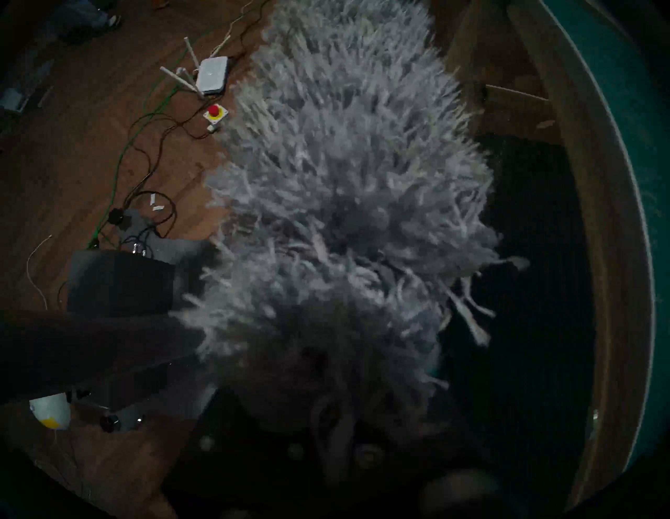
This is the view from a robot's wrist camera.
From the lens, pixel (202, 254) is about 76cm away.
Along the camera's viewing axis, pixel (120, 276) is 51cm out.
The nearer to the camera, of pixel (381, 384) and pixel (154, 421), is pixel (381, 384).
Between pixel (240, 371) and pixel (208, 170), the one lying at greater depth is pixel (208, 170).
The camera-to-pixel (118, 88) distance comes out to 100cm.
